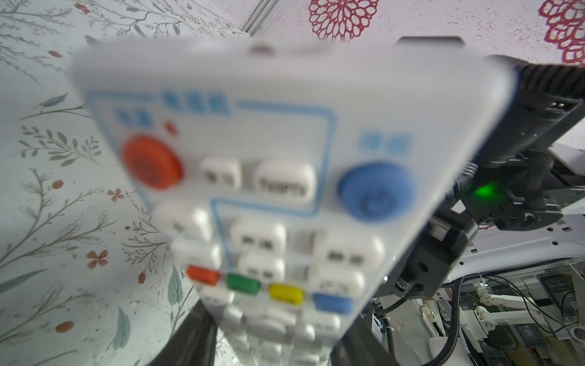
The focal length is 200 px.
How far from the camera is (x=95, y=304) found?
0.489ft

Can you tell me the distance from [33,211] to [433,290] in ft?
0.939

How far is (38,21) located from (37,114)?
4.54 inches

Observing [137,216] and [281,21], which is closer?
[137,216]

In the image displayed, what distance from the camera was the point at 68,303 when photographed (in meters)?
0.140

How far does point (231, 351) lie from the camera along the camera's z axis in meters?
0.061

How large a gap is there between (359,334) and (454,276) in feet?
1.376

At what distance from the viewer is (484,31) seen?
0.496 metres

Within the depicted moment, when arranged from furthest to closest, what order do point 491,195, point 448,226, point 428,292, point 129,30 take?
point 129,30, point 491,195, point 428,292, point 448,226

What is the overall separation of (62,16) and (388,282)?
411mm

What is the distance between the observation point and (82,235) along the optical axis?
0.161 m

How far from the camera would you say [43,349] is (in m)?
0.124

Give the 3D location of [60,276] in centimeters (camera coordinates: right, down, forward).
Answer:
(-15.0, 6.3, 14.3)

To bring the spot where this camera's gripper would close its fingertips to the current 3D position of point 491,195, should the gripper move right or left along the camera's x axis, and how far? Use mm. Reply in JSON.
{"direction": "right", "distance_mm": 187}

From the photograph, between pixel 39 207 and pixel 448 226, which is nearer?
pixel 448 226

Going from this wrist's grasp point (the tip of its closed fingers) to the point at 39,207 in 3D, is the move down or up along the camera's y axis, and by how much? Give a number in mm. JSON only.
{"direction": "up", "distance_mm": 32}

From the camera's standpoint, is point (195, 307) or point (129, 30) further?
point (129, 30)

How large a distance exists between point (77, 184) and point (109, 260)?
6.7cm

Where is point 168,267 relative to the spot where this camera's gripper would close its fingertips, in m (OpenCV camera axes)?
(-0.100, 0.027, 0.101)

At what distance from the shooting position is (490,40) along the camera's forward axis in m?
0.496

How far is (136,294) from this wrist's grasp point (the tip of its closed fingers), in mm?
141

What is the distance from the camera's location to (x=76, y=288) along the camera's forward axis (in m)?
0.146

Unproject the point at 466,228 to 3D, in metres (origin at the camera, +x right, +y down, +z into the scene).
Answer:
(0.107, 0.025, 0.114)

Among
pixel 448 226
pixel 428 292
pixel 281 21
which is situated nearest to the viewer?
pixel 448 226

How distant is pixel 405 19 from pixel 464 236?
2.223 ft

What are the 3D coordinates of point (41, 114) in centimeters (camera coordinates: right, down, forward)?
(-20.3, -5.4, 17.7)

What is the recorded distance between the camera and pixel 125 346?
0.151 m
